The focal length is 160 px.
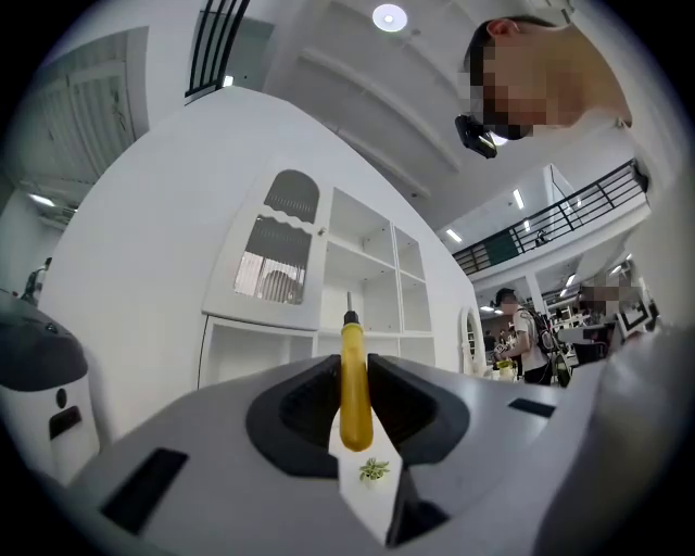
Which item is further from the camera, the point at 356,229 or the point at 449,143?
the point at 449,143

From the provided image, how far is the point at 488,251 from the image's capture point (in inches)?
142.25

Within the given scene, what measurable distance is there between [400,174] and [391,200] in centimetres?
401.5

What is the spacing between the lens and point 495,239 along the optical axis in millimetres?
3486

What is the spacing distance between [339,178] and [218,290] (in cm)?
119.0

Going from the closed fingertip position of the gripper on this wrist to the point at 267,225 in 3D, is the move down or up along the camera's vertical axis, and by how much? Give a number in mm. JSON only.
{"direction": "up", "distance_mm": 203}

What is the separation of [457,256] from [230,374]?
211.61 inches

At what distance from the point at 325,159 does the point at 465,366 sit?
2.266 metres

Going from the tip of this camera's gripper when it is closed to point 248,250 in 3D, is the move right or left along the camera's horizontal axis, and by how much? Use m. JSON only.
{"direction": "left", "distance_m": 0.285}

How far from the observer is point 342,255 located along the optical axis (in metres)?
0.681

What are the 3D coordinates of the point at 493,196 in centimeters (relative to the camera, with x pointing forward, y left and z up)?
(356.1, -406.9, 229.8)

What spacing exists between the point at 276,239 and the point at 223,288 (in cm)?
20.1

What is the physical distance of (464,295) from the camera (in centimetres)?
190.3

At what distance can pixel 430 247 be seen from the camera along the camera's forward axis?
172.0 cm

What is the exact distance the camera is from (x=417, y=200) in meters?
5.387

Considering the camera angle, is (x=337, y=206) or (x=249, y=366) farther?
(x=337, y=206)

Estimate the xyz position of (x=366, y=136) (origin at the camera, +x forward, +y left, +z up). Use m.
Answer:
(3.730, -0.394, 3.883)

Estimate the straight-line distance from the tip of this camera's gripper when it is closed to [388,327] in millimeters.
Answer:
662

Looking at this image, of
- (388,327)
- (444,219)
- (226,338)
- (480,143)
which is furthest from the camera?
(444,219)

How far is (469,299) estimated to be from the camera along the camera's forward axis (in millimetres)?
2017

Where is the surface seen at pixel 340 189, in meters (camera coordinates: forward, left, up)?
(0.720, 0.056, 0.408)

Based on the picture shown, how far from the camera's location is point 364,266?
763mm

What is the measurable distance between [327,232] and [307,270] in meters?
0.176

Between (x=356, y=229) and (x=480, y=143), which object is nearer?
(x=480, y=143)

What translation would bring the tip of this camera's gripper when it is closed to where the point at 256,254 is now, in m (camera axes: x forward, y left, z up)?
(0.291, 0.264, 0.110)

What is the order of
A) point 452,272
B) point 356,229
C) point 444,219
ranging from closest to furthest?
point 356,229 < point 452,272 < point 444,219

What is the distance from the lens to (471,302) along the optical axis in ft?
6.705
